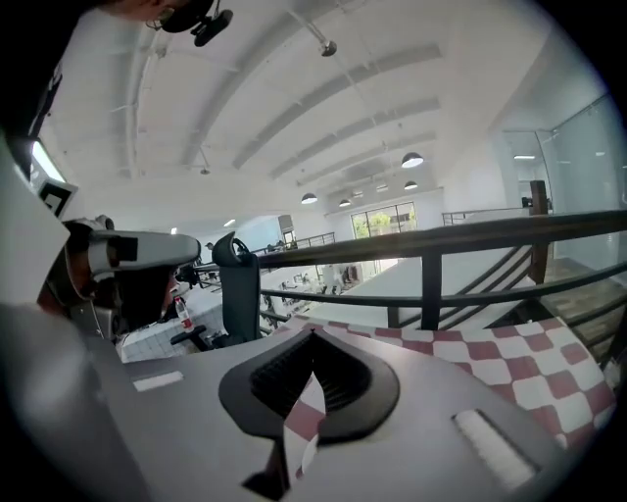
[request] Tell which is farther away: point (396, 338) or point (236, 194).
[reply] That would be point (236, 194).
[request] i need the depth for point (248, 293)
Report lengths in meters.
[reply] Looks like 0.62 metres.
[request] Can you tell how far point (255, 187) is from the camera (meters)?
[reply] It's roughly 4.39 metres from the lens.
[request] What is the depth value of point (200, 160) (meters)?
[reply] Depth: 2.76 metres.
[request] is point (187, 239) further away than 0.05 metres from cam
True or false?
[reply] true
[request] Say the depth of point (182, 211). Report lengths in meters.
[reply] Close to 3.00 metres.
